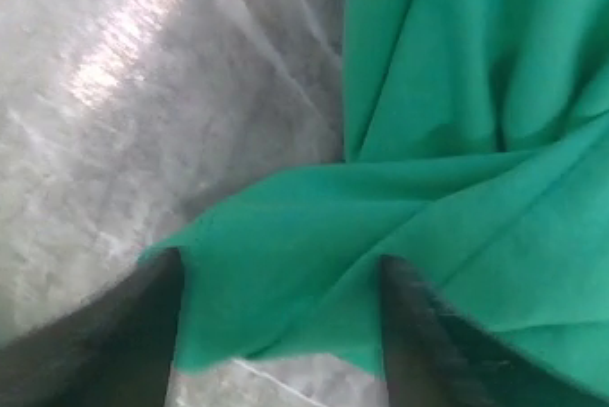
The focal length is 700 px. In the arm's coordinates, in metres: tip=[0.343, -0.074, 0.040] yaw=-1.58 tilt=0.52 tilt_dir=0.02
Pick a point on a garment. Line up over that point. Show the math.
Garment: pixel (597, 74)
Going straight down, the gripper lands at: (279, 268)
Error right in the image ≈ 0.062 m
Error up in the image ≈ 0.043 m
Image right, in the arm's axes = (cos(yaw), sin(yaw)) = (cos(-1.58), sin(-1.58)) = (-0.009, -1.000)
Image up, in the arm's axes = (-sin(yaw), cos(yaw)) = (1.000, -0.009)
Move = error right * image right + error up * image up = 0.062 * (-0.009, -1.000) + 0.043 * (1.000, -0.009) = (0.042, -0.062) m
Target = tip + move = (0.343, -0.074) + (0.042, -0.062) = (0.385, -0.136) m
Distance to move = sqrt(0.042^2 + (-0.062)^2) = 0.075 m
Lined up before the move (within 0.02 m)? 0.075 >= 0.02, so no
